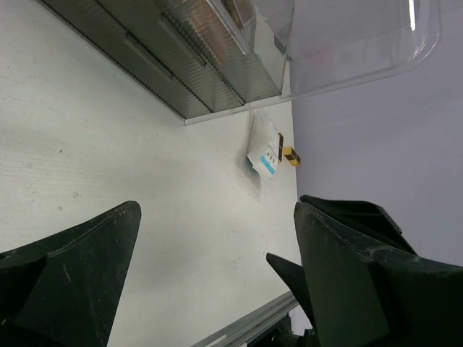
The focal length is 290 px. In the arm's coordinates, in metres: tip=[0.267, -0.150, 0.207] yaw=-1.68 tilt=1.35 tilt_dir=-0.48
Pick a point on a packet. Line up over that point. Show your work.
Packet: pixel (264, 152)
Spot straight below the gripper: (33, 224)
Offset right in the image ≈ 0.374 m
Offset up in the image ≈ 0.169 m
Image right, in the arm's axes = (cos(yaw), sin(yaw)) = (cos(-1.68), sin(-1.68)) = (-0.109, -0.994)
Image up, in the arm's axes = (-sin(yaw), cos(yaw)) = (0.994, -0.109)
Move = offset right × image right + offset up × image up = 0.374 × (-0.109, -0.994) + 0.169 × (0.994, -0.109) = (0.127, -0.390) m
New position = tip + move = (0.267, -0.150) + (0.127, -0.390) = (0.394, -0.540) m
Length of the move = √(0.127² + (-0.390)²) = 0.410 m
Lined up before moving (within 0.02 m)? 0.410 ≥ 0.02, so no
